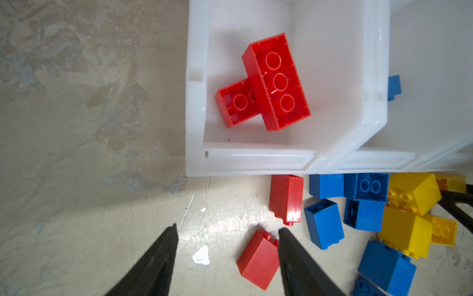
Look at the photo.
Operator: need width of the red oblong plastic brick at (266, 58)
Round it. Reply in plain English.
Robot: To fit around the red oblong plastic brick at (266, 58), the fingers should spread 0.04 m.
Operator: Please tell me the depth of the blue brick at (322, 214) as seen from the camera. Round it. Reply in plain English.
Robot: The range from the camera to the blue brick at (322, 214) is 0.18 m.
